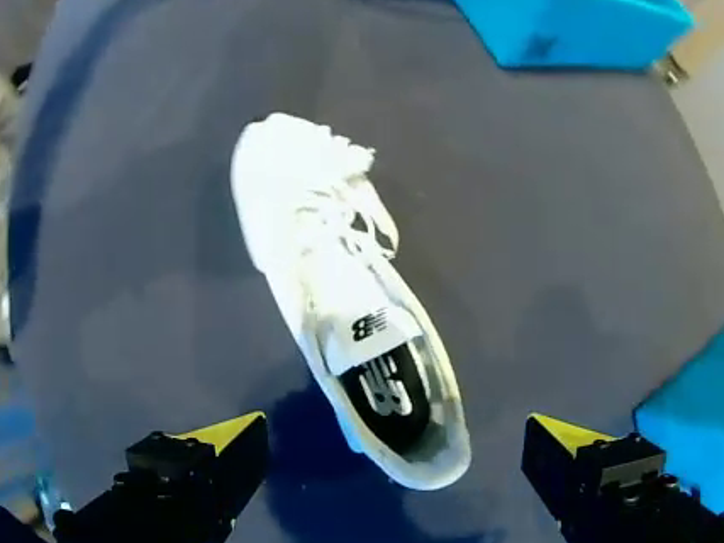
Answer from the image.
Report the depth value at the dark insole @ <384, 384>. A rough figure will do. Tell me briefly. From the viewpoint of this photo, the dark insole @ <384, 384> is 25 centimetres away.
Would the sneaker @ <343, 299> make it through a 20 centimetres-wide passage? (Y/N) Y
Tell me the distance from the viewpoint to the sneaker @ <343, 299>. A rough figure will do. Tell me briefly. The range from the camera to the sneaker @ <343, 299> is 19 centimetres.
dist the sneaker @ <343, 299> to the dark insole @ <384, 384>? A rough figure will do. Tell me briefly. distance from the sneaker @ <343, 299> to the dark insole @ <384, 384> is roughly 9 centimetres
